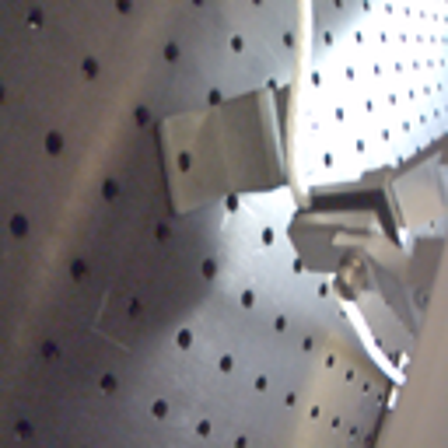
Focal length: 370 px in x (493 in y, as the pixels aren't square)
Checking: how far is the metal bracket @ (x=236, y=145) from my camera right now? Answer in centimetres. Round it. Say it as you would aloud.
fifteen centimetres

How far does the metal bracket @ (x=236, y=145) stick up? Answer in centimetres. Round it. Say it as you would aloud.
three centimetres

